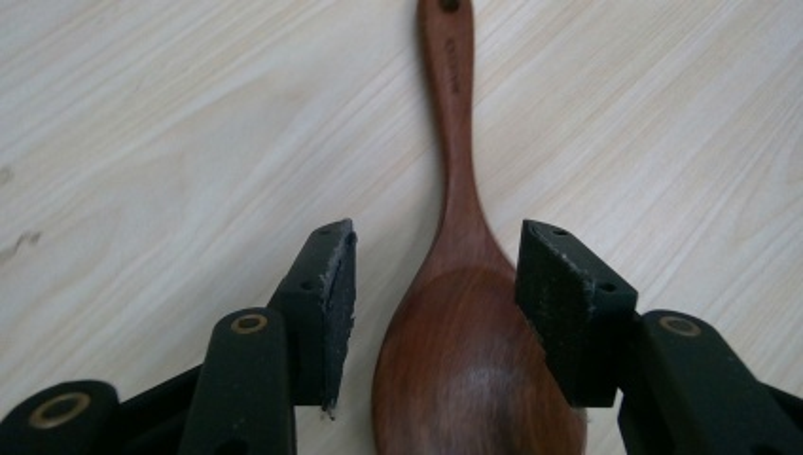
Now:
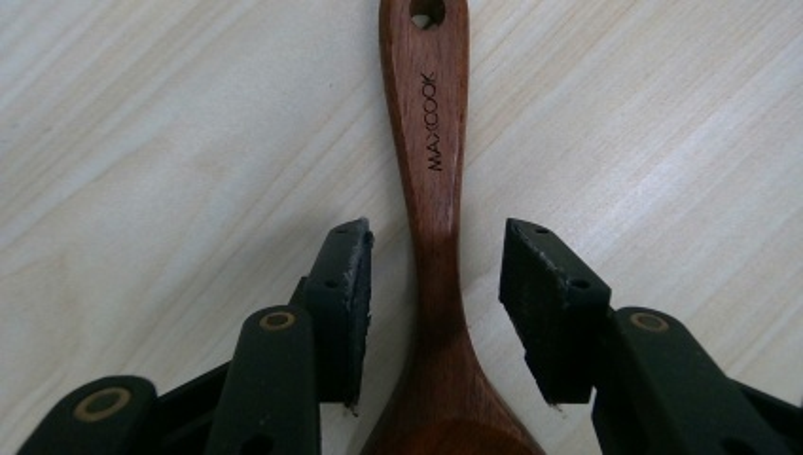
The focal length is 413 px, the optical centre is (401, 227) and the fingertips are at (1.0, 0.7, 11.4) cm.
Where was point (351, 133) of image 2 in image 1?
[394, 83]
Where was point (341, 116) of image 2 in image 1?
[388, 71]
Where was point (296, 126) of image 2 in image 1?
[357, 75]
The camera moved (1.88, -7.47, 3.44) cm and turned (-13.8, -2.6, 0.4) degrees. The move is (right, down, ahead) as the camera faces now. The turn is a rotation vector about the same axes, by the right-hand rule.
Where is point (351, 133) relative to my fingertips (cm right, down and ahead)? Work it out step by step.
Match in image 1: (394, 83)
Lens distortion: small
Without the rotation = (394, 83) rotated by (13.8, 2.6, -0.4) degrees = (412, -41)
Shift in y = -41 - 133 = -174 px
Pixels from centre = -41 - 227 = -268 px
Depth = (focal length * move down - pixels from centre * move ahead) / shift = (413 * (-7.47) - (-268) * 3.44) / (-174) = (-3085.11 - (-921.92)) / (-174) = -2163.19 / (-174) = 12.4 cm
Right of the camera = (x - centre x) * depth / focal length = (351 - 401) * 12.4 / 413 = -1.5 cm
Down from the camera = (y - centre y) * depth / focal length = (133 - 227) * 12.4 / 413 = -2.8 cm
From the fingertips = (right, down, depth) - fingertips = (-1.5, -2.8, 12.4) - (1.0, 0.7, 11.4) = (-2.5, -3.5, 1.0) cm
Between the fingers? no
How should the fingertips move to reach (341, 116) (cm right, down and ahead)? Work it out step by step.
Match in image 1: (388, 71)
Lens distortion: small
Without the rotation = (388, 71) rotated by (13.8, 2.6, -0.4) degrees = (405, -57)
Shift in y = -57 - 116 = -173 px
Pixels from centre = -57 - 227 = -284 px
Depth = (focal length * move down - pixels from centre * move ahead) / shift = (413 * (-7.47) - (-284) * 3.44) / (-173) = (-3085.11 - (-976.96)) / (-173) = -2108.15 / (-173) = 12.2 cm
Right of the camera = (x - centre x) * depth / focal length = (341 - 401) * 12.2 / 413 = -1.8 cm
Down from the camera = (y - centre y) * depth / focal length = (116 - 227) * 12.2 / 413 = -3.3 cm
From the fingertips = (right, down, depth) - fingertips = (-1.8, -3.3, 12.2) - (1.0, 0.7, 11.4) = (-2.8, -4.0, 0.8) cm
Between the fingers? no
